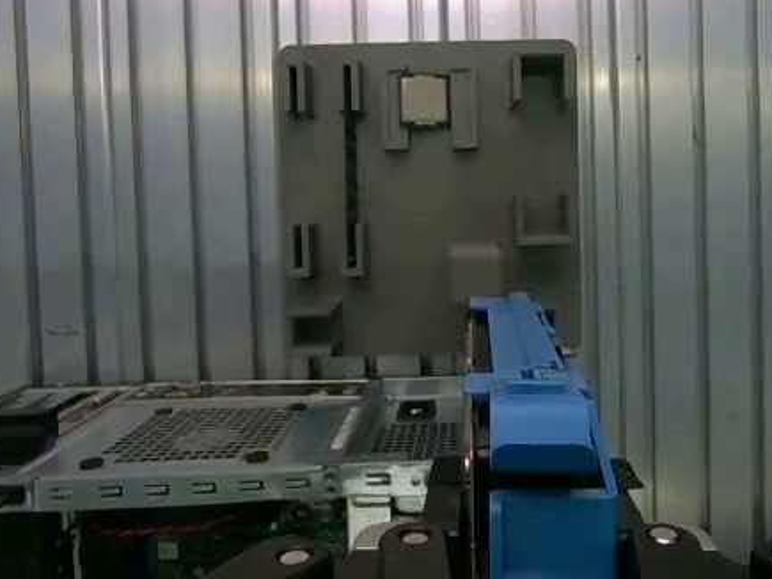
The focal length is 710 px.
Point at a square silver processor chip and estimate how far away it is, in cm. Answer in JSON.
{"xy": [423, 93], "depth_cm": 48.0}
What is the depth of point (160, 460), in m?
0.345
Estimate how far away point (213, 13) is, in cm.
49.4
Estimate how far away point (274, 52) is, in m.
0.495
